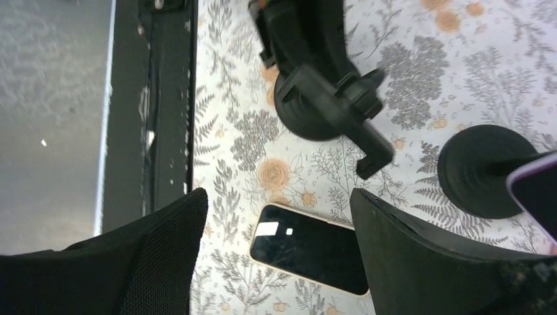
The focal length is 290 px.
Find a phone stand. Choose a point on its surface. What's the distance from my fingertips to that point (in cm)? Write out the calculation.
Where the fingertips would meet: at (279, 195), depth ≈ 14.9 cm
Phone stand: at (484, 152), depth ≈ 32.7 cm
Forward = object depth − fingertip depth = 32.7 − 14.9 = 17.8 cm
Right of the fingertips ≈ 23.7 cm
Down from the fingertips ≈ -2.8 cm
Total distance = √(forward² + right² + down²) = √(17.8² + 23.7² + (-2.8)²) = 29.8 cm
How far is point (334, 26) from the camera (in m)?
0.228
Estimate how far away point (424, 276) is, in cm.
7.6
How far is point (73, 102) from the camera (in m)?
0.414
